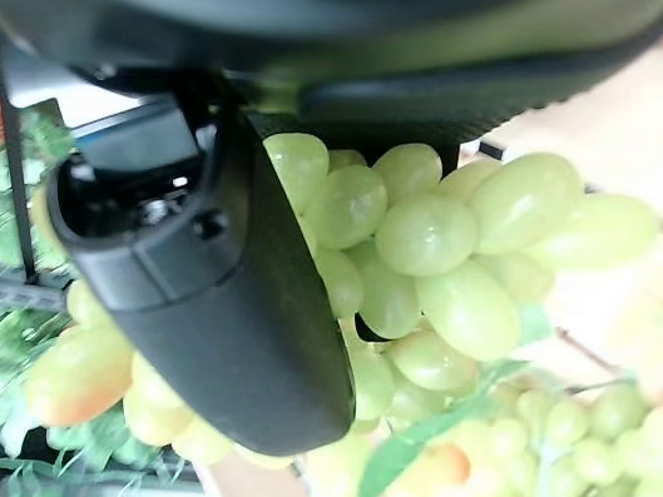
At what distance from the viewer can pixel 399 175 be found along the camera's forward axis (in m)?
0.101

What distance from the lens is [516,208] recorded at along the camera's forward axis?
91 mm

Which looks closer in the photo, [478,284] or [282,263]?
[282,263]

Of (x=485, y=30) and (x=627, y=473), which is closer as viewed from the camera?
(x=485, y=30)

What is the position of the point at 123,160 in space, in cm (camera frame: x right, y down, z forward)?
(-2.9, -1.2, 5.2)

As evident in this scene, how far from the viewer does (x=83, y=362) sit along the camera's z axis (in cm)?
9.1

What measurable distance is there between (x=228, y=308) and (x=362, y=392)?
0.065 metres

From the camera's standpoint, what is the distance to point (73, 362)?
0.091 meters

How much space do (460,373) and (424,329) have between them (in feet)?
0.056

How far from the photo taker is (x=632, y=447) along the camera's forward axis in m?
0.171

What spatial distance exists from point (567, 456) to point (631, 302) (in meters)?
0.087

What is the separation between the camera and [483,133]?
0.298ft

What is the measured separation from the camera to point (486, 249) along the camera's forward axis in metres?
0.099

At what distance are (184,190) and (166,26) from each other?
0.065 feet

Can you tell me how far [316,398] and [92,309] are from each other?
63 mm

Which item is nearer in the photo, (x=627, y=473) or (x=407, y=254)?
(x=407, y=254)

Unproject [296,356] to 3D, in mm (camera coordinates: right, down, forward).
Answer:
(-6, 19, 67)

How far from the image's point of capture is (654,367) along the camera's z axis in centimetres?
17.2

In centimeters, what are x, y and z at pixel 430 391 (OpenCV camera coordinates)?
(3.0, 4.4, 11.5)

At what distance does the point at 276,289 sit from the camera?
60 millimetres

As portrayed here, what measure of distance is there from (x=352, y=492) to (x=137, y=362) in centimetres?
7.9

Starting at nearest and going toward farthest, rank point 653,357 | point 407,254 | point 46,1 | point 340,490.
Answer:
1. point 46,1
2. point 407,254
3. point 340,490
4. point 653,357

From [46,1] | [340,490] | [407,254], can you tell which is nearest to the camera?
[46,1]
